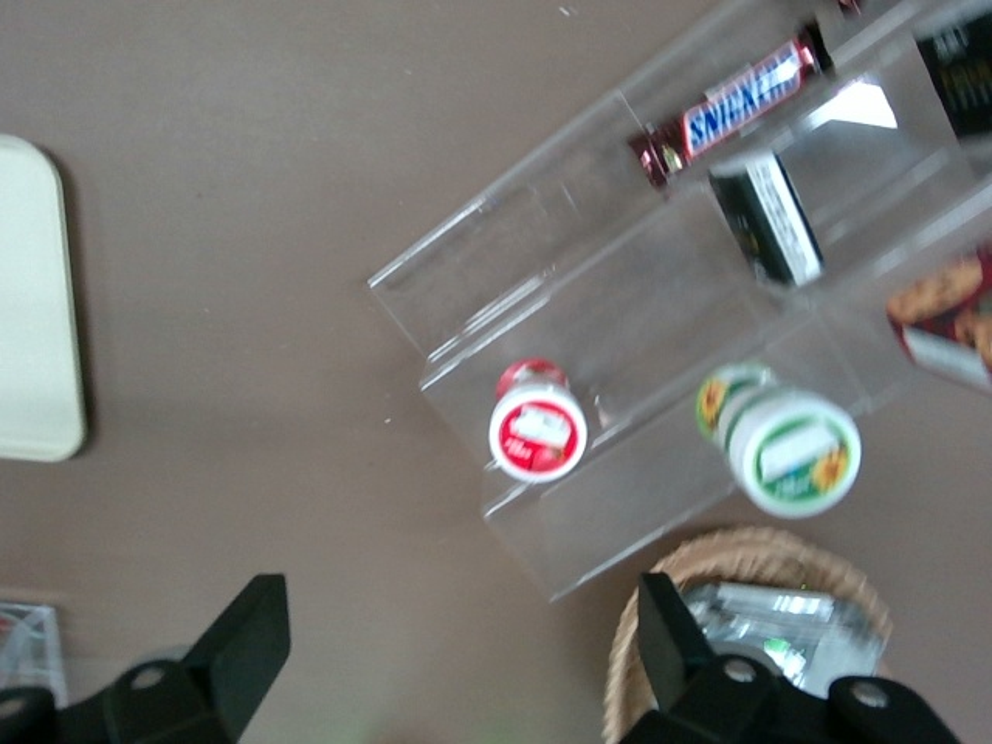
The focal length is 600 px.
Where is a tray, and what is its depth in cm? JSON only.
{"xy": [33, 310], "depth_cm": 49.4}
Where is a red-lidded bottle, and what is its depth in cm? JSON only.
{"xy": [537, 422], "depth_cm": 33.2}
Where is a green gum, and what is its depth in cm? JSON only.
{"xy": [795, 448], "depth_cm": 26.9}
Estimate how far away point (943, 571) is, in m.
0.543
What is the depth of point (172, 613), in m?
0.567
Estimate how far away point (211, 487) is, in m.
0.533
